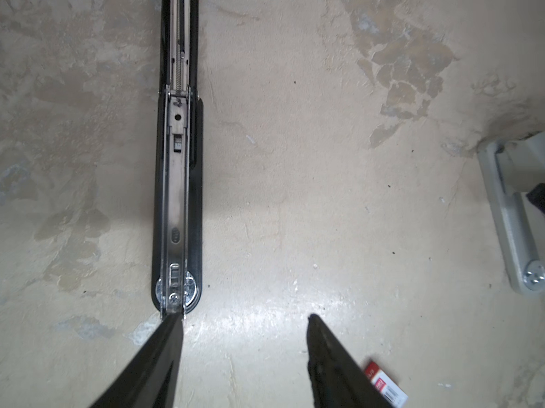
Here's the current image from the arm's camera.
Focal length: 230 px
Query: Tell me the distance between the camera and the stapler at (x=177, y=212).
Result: 140 mm
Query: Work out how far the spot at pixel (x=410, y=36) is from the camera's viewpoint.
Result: 219 mm
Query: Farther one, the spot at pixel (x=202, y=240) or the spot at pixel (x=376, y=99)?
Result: The spot at pixel (x=376, y=99)
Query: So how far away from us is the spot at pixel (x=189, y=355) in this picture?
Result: 175 mm
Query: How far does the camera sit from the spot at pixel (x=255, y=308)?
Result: 189 mm
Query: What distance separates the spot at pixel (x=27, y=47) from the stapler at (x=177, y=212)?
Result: 149 mm
